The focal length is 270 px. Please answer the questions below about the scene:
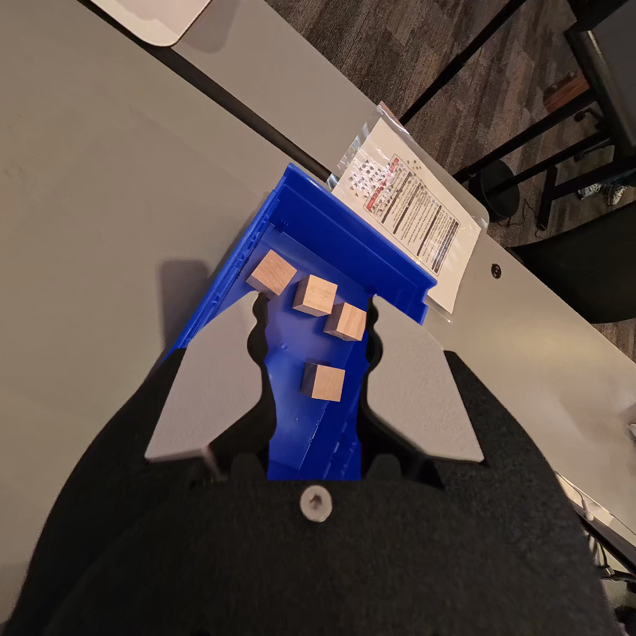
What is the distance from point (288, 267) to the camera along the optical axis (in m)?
0.31

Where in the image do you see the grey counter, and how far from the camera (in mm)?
(103, 172), 276 mm

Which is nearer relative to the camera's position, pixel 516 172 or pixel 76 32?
pixel 76 32

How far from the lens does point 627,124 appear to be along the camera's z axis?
46.1cm

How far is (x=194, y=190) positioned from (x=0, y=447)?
0.30 m

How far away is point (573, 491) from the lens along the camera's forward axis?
450 millimetres

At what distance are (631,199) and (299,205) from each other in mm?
3942

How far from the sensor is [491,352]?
0.54 m

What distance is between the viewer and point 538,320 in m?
0.63

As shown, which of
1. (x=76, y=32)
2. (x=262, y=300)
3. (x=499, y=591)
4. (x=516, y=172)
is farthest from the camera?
(x=516, y=172)

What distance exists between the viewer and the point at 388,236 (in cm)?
42.6

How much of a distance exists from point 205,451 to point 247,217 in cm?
32.2

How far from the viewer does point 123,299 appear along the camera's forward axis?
10.86 inches

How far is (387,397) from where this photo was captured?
74mm

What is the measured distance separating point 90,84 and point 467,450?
0.44 m

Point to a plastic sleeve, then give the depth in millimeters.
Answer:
[413,213], 451 millimeters

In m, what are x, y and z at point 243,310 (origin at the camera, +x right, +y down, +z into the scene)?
(-0.030, -0.003, 0.110)

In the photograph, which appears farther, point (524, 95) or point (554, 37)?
point (554, 37)

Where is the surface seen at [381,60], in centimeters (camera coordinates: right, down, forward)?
(33.3, -135.9, 141.0)
